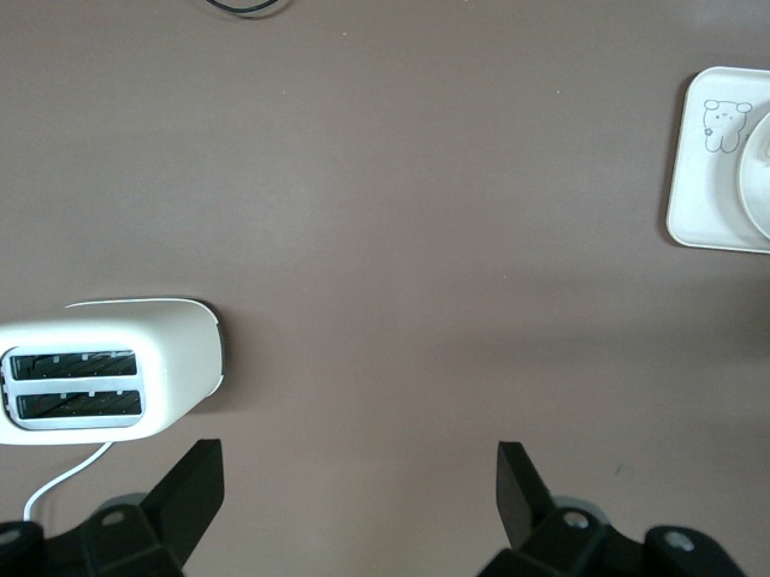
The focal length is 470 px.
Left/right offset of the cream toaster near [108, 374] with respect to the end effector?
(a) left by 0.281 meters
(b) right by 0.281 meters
a
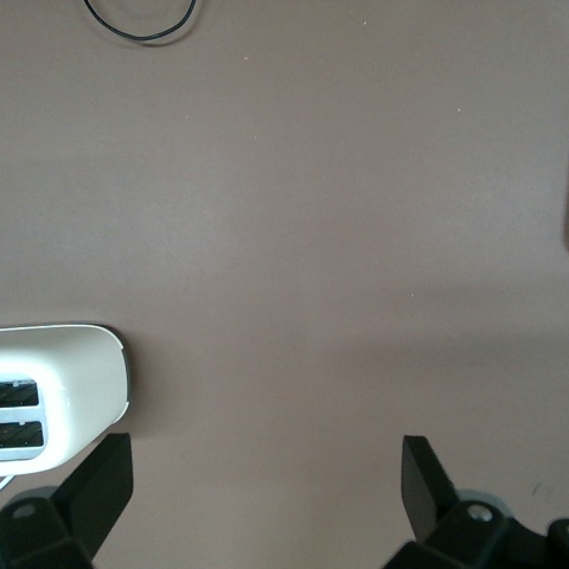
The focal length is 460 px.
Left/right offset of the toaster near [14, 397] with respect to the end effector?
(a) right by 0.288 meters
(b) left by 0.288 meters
b
